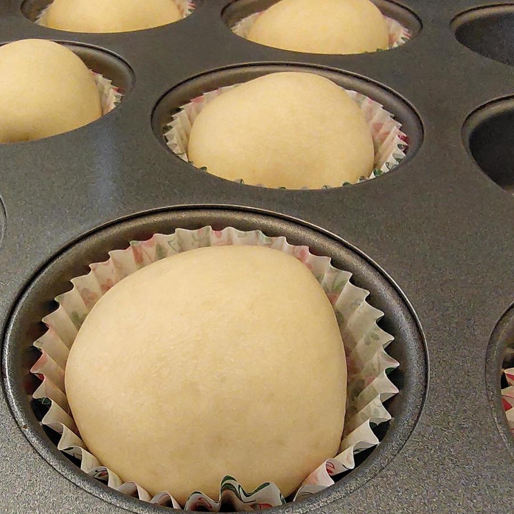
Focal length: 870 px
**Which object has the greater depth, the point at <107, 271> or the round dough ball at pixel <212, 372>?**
the point at <107, 271>

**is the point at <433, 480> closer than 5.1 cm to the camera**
no

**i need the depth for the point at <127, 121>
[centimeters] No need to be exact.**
20 cm

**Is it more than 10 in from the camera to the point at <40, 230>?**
no

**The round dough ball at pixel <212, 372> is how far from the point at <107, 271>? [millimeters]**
39 mm

